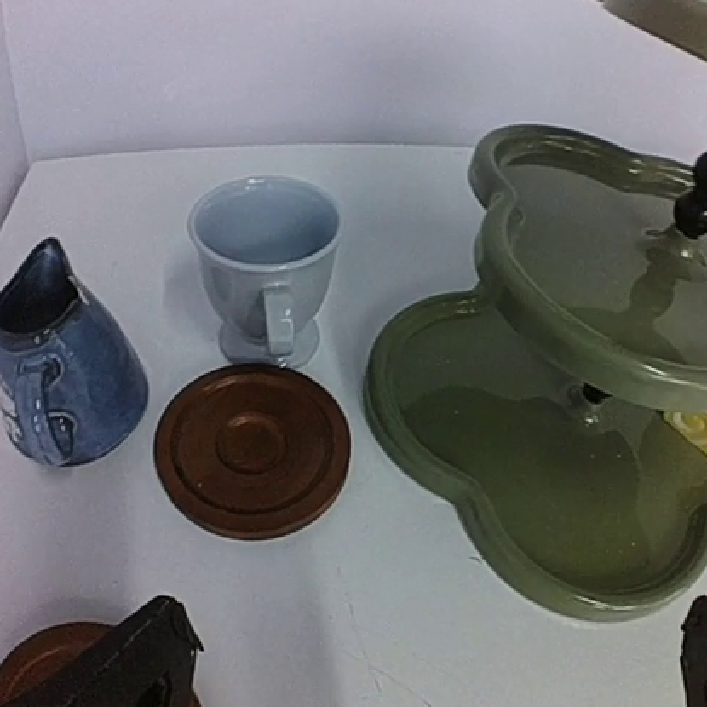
Which way must you shift to be aligned with the dark-blue cup: left or right?
a: right
b: left
b: left
How far is the dark-blue cup from where the picture was taken?
a: 86 mm
b: 51 mm
c: 146 mm
d: 247 mm
d: 247 mm
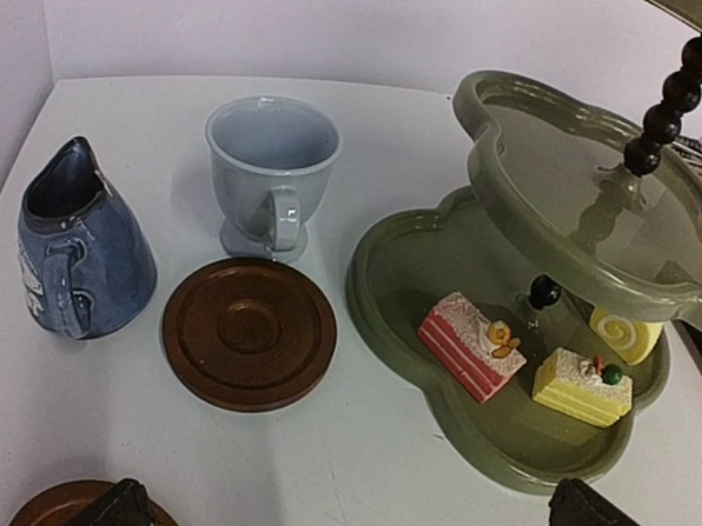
Which way must you shift to be aligned with the dark-blue cup: left or right?
a: left
b: right
a: left
How far is the brown round saucer at (249, 327) from where the picture was taken?
a: 459 mm
b: 289 mm
c: 181 mm
b: 289 mm
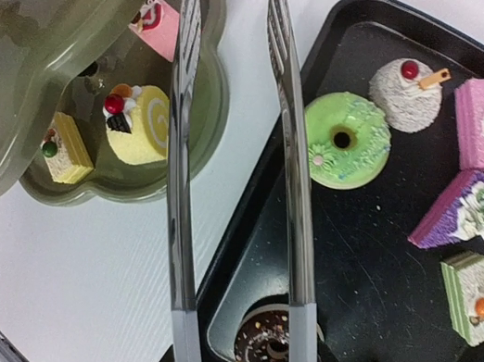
Which way must you shift to be aligned with the green cake at (348, 133): left or right?
a: right
b: left
a: right
How far is the green cake at (348, 133) from where the picture was taken?
a: 57 mm
b: 207 mm
c: 109 mm
d: 30 mm
b: 207 mm
